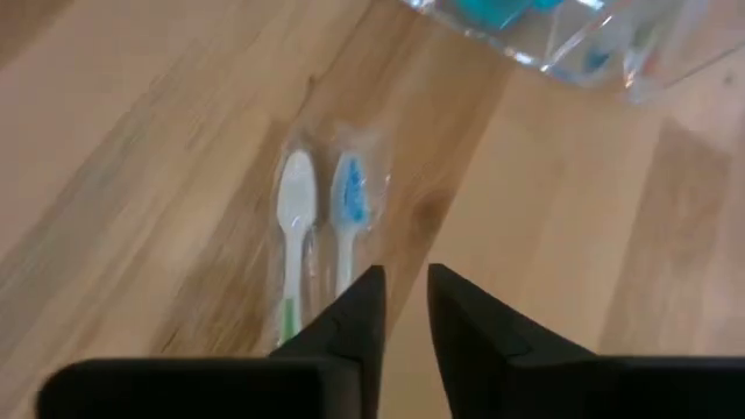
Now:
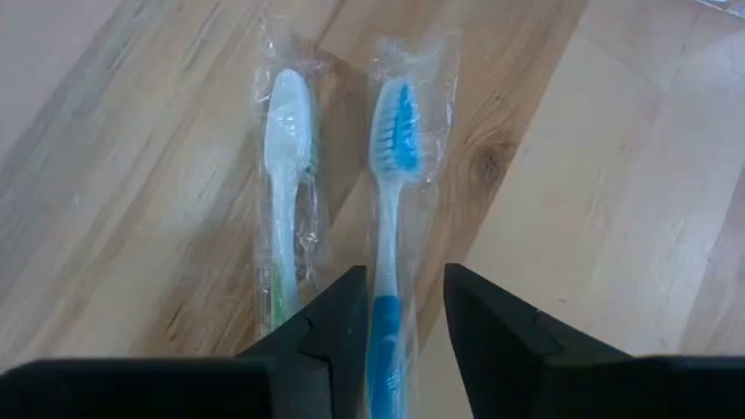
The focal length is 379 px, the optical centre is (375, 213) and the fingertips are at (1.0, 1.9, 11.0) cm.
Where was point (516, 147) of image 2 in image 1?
[449, 204]
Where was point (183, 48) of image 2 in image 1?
[186, 130]
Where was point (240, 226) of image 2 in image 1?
[226, 266]
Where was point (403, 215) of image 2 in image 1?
[355, 258]
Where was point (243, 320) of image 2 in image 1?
[227, 343]
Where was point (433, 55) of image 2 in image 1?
[377, 134]
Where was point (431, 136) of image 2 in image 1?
[373, 195]
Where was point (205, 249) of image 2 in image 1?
[197, 284]
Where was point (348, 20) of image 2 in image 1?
[314, 109]
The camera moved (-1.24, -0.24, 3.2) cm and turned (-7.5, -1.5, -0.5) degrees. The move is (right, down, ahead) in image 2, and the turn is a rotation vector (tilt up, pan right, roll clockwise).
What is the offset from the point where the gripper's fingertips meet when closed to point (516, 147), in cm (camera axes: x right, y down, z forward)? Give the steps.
Match in image 1: (449, 204)
Lens distortion: small
Corrected for the turn = (449, 204) rotated by (7.5, 1.5, 0.5) degrees = (461, 154)
Shift in x = 461 - 516 = -55 px
Pixels from centre = 461 - 375 = 86 px
Depth = (focal length * move right - pixels from centre * move ahead) / shift = (379 * (-1.24) - 86 * 3.2) / (-55) = (-469.96 - 275.2) / (-55) = -745.16 / (-55) = 13.5 cm
Right of the camera = (x - centre x) * depth / focal length = (516 - 375) * 13.5 / 379 = 5.0 cm
Down from the camera = (y - centre y) * depth / focal length = (147 - 213) * 13.5 / 379 = -2.4 cm
Offset = (right, down, depth) - fingertips = (5.0, -2.4, 13.5) - (1.0, 1.9, 11.0) = (4.0, -4.3, 2.5) cm
If I closed now, would that point be between the fingertips? no
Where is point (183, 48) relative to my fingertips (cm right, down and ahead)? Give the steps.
Match in image 1: (186, 130)
Lens distortion: small, but the point shifts too little to triangulate reliably
Depth ~ 11.5 cm
Right of the camera = (x - centre x) * depth / focal length = (183 - 375) * 11.5 / 379 = -5.8 cm
Down from the camera = (y - centre y) * depth / focal length = (48 - 213) * 11.5 / 379 = -5.0 cm
Offset = (right, down, depth) - fingertips = (-5.8, -5.0, 11.5) - (1.0, 1.9, 11.0) = (-6.8, -6.9, 0.5) cm
If I closed now, would that point be between the fingertips? no
